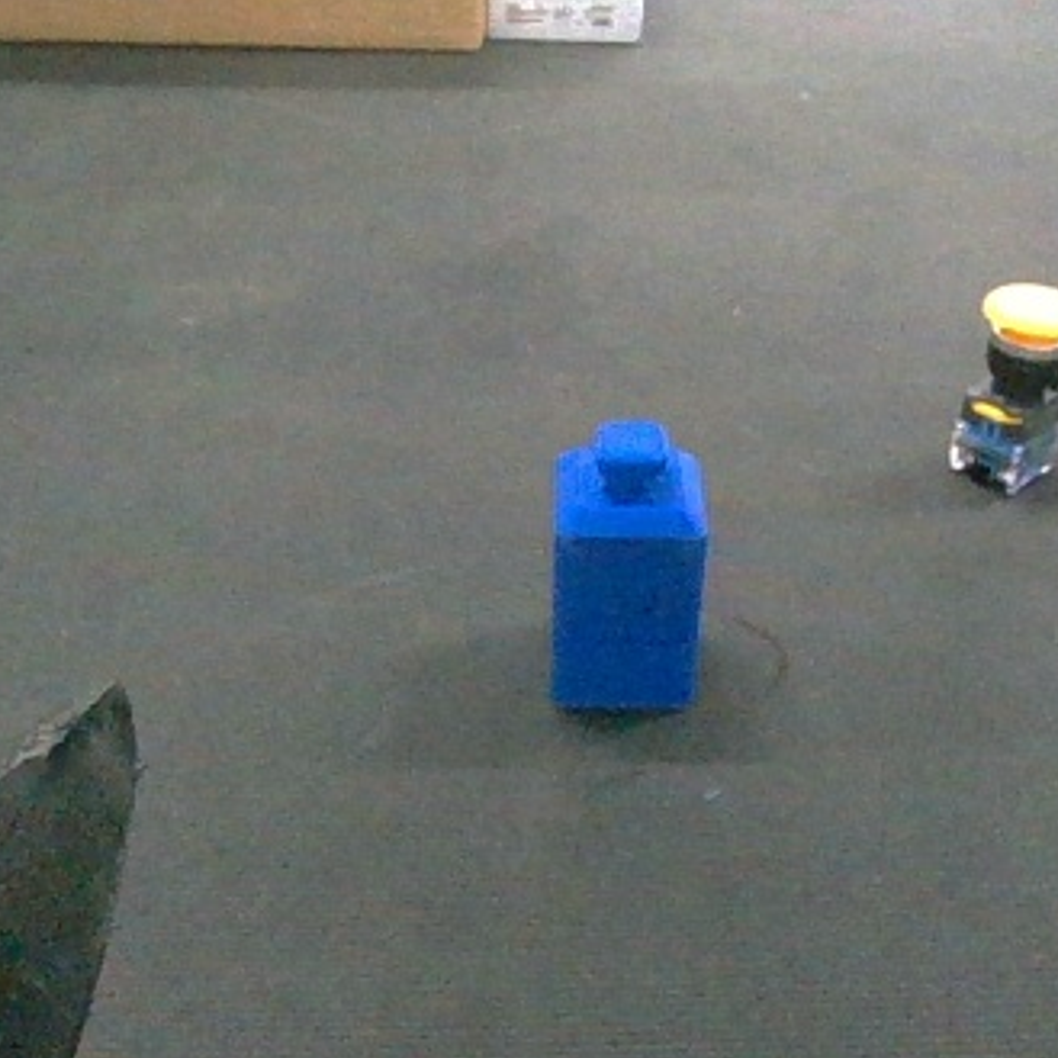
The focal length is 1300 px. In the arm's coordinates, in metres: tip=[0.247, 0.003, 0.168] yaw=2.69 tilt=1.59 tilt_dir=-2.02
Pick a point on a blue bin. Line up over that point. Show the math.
Blue bin: at (631, 490)
Spot straight below the gripper: below the image
Error right in the image ≈ 0.016 m
Error up in the image ≈ 0.262 m
Image right, in the arm's axes = (cos(yaw), sin(yaw)) = (cos(2.69), sin(2.69)) = (-0.900, 0.436)
Image up, in the arm's axes = (-sin(yaw), cos(yaw)) = (-0.436, -0.900)
Move = error right × image right + error up × image up = 0.016 × (-0.900, 0.436) + 0.262 × (-0.436, -0.900) = (-0.129, -0.229) m
New position = tip + move = (0.247, 0.003) + (-0.129, -0.229) = (0.118, -0.226) m
Length of the move = √((-0.129)² + (-0.229)²) = 0.263 m
Lined up before the move (within 0.02 m)? 0.263 ≥ 0.02, so no
